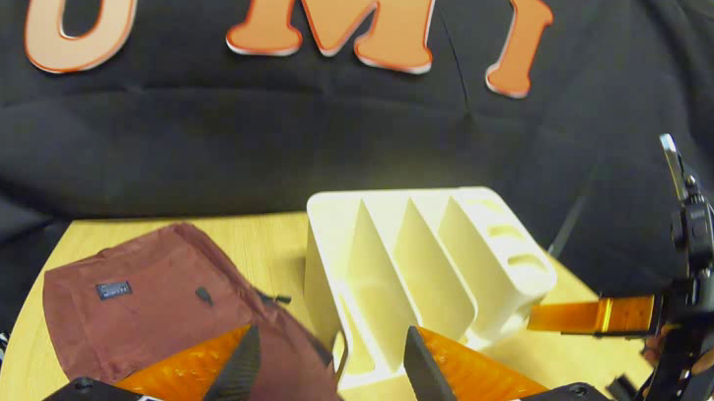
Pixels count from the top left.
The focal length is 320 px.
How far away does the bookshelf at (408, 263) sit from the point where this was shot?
49.4 cm
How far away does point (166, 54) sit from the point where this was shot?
38.6 cm
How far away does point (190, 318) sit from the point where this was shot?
34.1 cm
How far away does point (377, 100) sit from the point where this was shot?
57.0 cm
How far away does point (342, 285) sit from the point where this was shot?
53.2 cm
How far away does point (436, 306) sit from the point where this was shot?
42.1 cm
